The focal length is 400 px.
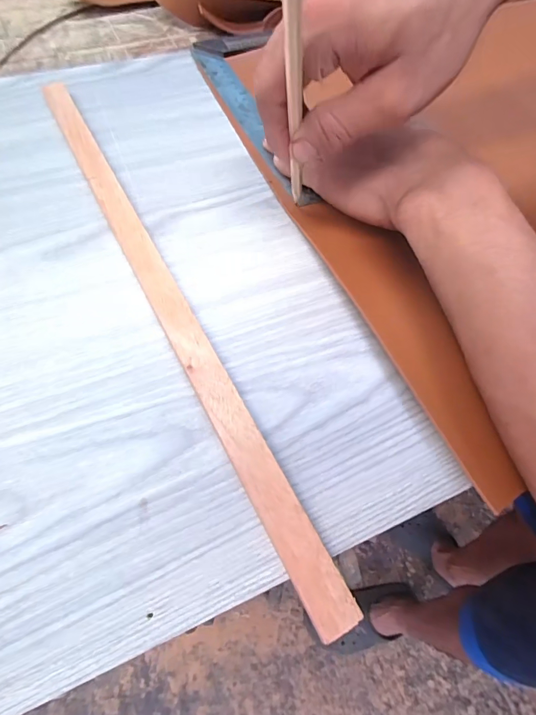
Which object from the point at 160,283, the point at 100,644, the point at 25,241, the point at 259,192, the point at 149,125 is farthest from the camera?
the point at 149,125

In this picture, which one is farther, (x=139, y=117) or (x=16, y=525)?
(x=139, y=117)

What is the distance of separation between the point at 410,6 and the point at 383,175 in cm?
8.8

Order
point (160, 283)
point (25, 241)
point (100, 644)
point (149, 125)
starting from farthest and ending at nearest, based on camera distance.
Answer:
point (149, 125)
point (25, 241)
point (160, 283)
point (100, 644)

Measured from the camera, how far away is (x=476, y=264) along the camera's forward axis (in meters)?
0.203

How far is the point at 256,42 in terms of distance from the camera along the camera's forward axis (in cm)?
42.1

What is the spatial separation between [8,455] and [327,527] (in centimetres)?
16.3

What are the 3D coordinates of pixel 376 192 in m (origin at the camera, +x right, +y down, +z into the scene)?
(0.070, -0.105, 0.256)

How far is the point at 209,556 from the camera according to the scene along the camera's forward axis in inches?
7.25

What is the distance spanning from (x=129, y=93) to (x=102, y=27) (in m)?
0.162

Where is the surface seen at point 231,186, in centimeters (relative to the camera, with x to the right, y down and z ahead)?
(-2.9, -13.7, 32.0)

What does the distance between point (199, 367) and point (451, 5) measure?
0.204m

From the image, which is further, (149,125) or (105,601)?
(149,125)

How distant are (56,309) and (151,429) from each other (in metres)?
0.104

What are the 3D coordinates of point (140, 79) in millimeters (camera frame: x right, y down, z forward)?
(-125, -271, 391)

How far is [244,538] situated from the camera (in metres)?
0.189

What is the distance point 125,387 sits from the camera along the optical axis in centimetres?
22.5

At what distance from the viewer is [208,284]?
26.6cm

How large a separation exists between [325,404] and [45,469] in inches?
5.88

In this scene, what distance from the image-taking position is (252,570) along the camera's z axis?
0.597 ft

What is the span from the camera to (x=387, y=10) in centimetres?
17.2

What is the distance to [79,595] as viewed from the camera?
0.174 metres

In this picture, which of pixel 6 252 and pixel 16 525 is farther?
pixel 6 252
